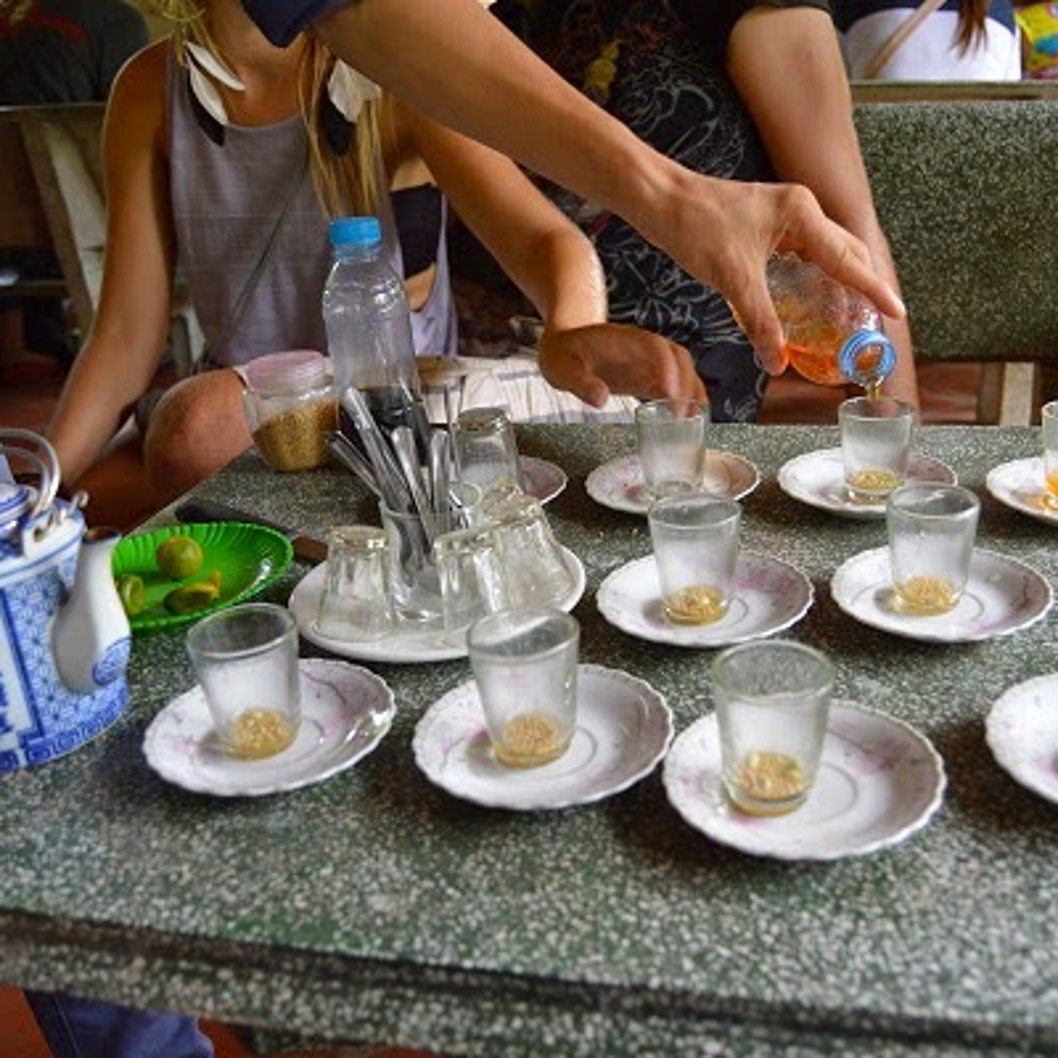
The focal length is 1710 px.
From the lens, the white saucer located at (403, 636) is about 31.8in away.
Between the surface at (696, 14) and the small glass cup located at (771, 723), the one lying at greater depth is the surface at (696, 14).
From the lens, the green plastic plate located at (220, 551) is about 36.0in away.
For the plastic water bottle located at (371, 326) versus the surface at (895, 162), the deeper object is the surface at (895, 162).
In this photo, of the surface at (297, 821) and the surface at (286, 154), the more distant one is the surface at (286, 154).
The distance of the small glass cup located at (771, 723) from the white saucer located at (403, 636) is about 8.3in.
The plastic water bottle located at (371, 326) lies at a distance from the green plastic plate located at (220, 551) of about 13.1in.
